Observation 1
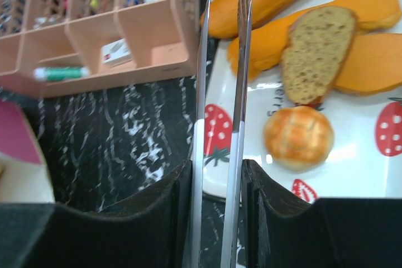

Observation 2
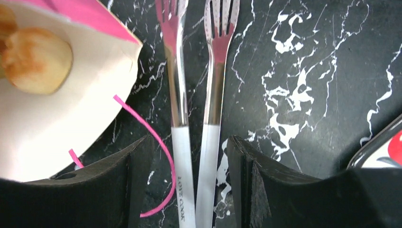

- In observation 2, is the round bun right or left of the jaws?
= left
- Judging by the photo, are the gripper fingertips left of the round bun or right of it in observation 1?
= left
